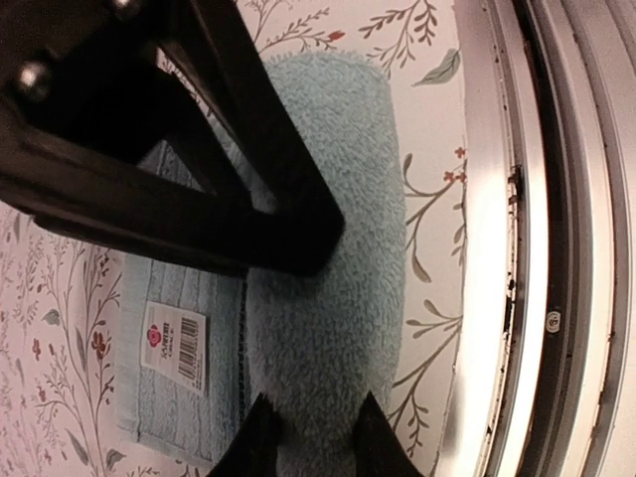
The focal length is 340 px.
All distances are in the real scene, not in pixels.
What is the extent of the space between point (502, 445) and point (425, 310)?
6.6 centimetres

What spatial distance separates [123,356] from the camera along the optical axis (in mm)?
152

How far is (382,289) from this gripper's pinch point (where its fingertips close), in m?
0.040

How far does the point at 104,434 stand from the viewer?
15.2cm

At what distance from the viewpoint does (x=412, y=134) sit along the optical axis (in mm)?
125

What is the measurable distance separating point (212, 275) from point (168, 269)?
29 millimetres

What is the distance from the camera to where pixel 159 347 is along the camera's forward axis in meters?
0.134

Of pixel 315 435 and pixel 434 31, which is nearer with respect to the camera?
pixel 315 435

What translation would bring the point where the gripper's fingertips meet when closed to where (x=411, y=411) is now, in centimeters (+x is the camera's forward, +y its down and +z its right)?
(1.2, 1.1, 3.4)

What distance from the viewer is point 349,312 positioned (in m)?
0.090

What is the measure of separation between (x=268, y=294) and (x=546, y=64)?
157mm

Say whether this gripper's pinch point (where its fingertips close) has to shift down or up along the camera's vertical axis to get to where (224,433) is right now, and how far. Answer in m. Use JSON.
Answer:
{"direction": "down", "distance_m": 0.031}

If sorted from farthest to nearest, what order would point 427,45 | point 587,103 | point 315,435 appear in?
point 427,45
point 587,103
point 315,435

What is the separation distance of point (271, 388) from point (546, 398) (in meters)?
0.104

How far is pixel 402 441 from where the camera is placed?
0.342 ft

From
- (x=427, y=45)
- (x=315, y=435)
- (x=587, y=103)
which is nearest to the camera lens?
(x=315, y=435)

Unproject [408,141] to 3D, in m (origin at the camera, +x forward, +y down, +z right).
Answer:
(0.125, -0.036, 0.036)

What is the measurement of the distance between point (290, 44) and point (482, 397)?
17.9 cm

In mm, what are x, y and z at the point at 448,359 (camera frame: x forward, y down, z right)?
(106, 43, 46)

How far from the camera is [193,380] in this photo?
12.3 cm

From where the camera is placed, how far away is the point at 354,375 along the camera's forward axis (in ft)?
0.282

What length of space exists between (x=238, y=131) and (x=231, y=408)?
102 millimetres

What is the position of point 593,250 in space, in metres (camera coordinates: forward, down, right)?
(0.094, 0.006, 0.101)

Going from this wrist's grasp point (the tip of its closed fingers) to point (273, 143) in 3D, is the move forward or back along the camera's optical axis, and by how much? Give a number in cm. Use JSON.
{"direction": "back", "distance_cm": 2.9}

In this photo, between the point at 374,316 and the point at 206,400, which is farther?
the point at 206,400

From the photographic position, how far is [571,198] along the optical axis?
0.354 feet

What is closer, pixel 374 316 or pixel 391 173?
pixel 374 316
